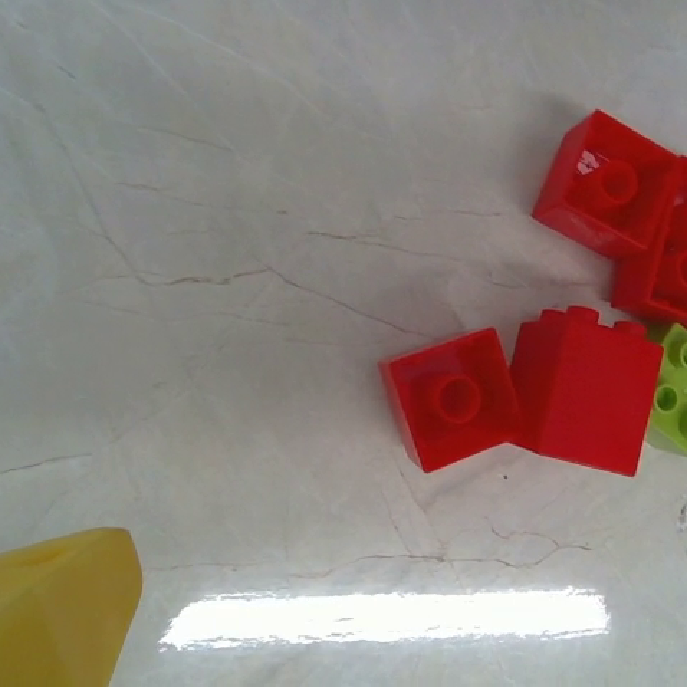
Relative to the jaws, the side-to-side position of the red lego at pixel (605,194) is 56 mm right.
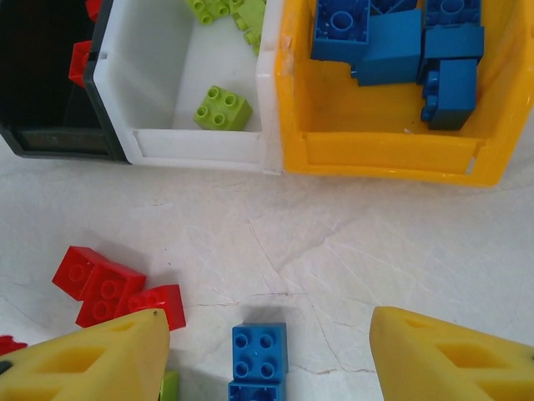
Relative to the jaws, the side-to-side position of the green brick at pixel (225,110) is 30 mm left.
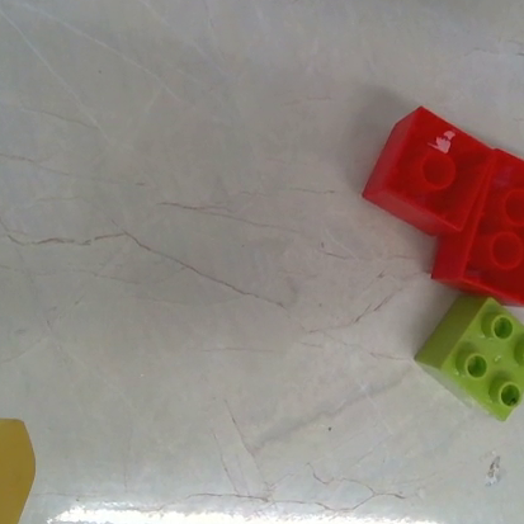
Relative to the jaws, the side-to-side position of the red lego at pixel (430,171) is 52 mm right.
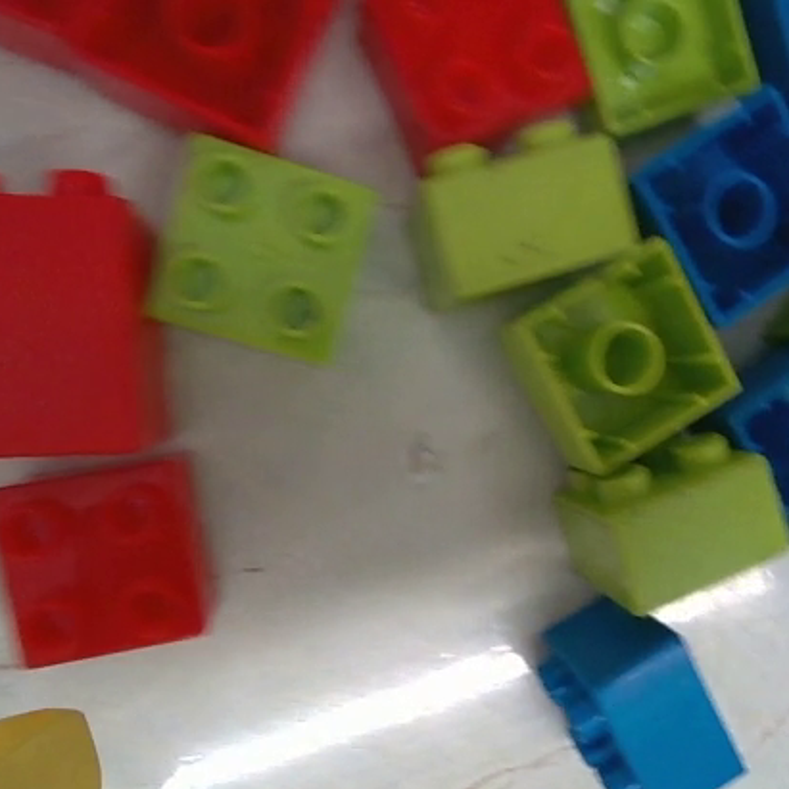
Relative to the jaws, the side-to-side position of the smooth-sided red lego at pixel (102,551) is 59 mm left.
